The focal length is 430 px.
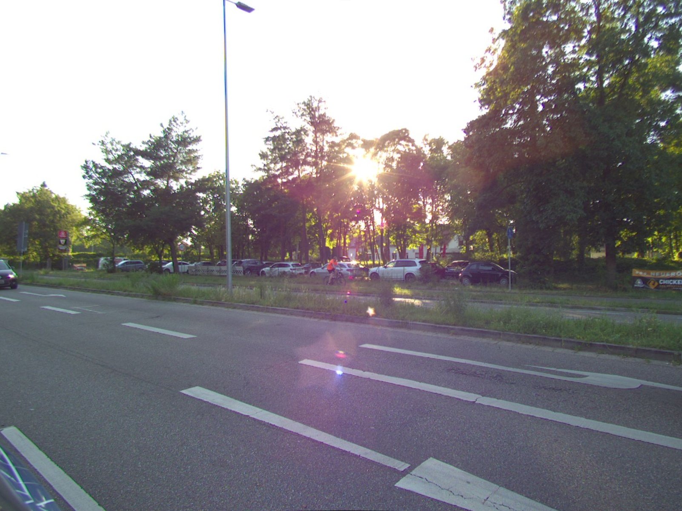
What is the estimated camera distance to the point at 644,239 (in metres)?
19.9

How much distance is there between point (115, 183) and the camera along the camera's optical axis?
37.1 meters

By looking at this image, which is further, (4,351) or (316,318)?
(316,318)

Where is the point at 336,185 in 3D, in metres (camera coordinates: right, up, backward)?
(-0.47, 7.52, -47.38)

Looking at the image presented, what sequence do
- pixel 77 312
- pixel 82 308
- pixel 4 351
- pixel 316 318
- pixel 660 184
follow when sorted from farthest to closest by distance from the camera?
1. pixel 660 184
2. pixel 82 308
3. pixel 77 312
4. pixel 316 318
5. pixel 4 351

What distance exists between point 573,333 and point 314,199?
175ft

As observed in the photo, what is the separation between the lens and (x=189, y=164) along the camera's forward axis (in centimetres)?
4125

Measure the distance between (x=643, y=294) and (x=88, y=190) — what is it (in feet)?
136

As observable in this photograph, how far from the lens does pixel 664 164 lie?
19.8 metres

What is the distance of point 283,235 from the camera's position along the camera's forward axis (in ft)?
197

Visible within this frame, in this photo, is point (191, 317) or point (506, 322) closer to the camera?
point (506, 322)

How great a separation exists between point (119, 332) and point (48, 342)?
1262mm

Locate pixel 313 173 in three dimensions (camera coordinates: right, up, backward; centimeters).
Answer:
(-313, 918, -4873)

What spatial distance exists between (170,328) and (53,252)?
70944 mm

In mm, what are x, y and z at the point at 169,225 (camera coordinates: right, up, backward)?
(-15022, 2564, -37377)

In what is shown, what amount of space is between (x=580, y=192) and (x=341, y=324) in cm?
1481

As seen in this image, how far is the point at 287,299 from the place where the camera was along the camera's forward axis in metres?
12.4

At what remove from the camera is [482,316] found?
28.1 feet

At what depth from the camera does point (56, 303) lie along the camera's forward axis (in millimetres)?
15392

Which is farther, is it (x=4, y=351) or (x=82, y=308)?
(x=82, y=308)

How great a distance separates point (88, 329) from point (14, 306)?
7367 millimetres

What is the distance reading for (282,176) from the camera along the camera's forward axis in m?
49.7

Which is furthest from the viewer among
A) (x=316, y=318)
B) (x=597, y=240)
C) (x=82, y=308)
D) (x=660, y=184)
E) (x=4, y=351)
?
(x=597, y=240)
